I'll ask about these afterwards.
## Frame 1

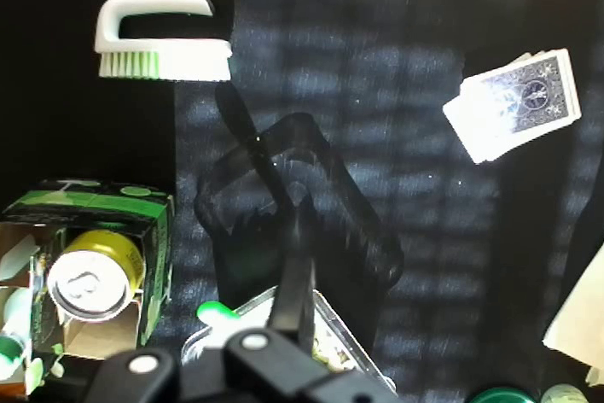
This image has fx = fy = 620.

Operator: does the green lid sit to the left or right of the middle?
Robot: right
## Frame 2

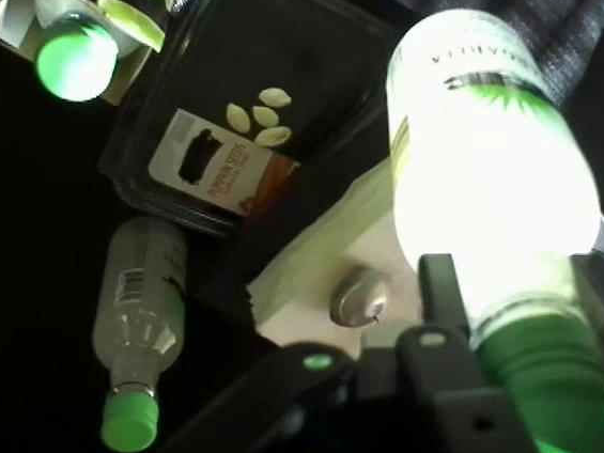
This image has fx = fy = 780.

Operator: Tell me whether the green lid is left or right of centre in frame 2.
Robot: right
